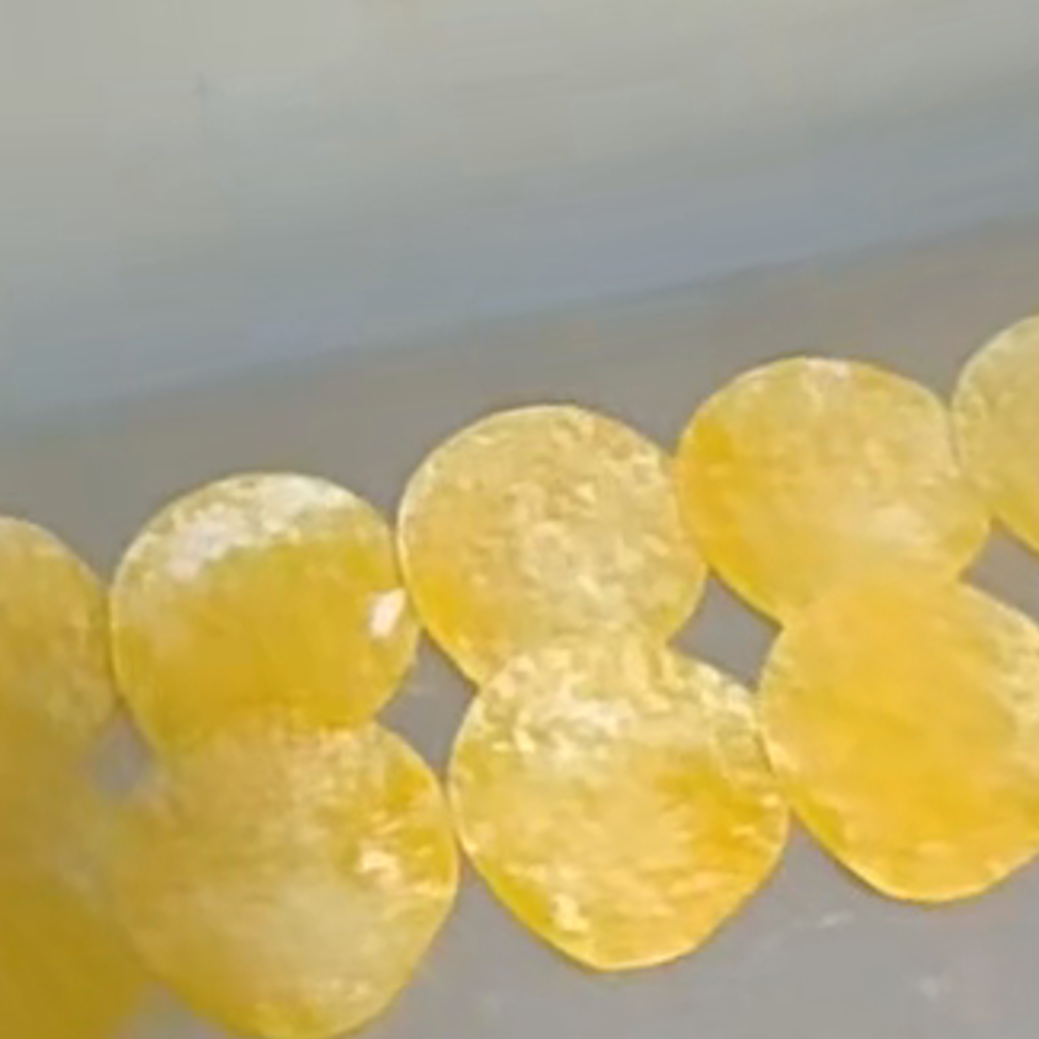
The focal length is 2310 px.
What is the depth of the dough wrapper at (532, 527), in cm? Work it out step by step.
Edge pixels: (399, 564), (680, 500)
Physical size: about 7.6 cm
Size in the image = sqrt((680 - 399)^2 + (564 - 500)^2) = 288 px
Distance = focal length * physical size / size in the image = 2310 * 7.6 / 288 = 61.0 cm
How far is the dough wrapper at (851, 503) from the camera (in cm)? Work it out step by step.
Edge pixels: (684, 515), (957, 444)
Physical size: about 7.5 cm
Size in the image = sqrt((957 - 684)^2 + (515 - 444)^2) = 282 px
Distance = focal length * physical size / size in the image = 2310 * 7.5 / 282 = 61.4 cm
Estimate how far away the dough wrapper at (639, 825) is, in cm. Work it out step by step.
Edge pixels: (450, 803), (787, 805)
Physical size: about 8.3 cm
Size in the image = sqrt((787 - 450)^2 + (805 - 803)^2) = 337 px
Distance = focal length * physical size / size in the image = 2310 * 8.3 / 337 = 56.9 cm
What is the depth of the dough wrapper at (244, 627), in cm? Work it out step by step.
Edge pixels: (107, 614), (415, 616)
Physical size: about 8.1 cm
Size in the image = sqrt((415 - 107)^2 + (616 - 614)^2) = 308 px
Distance = focal length * physical size / size in the image = 2310 * 8.1 / 308 = 60.8 cm
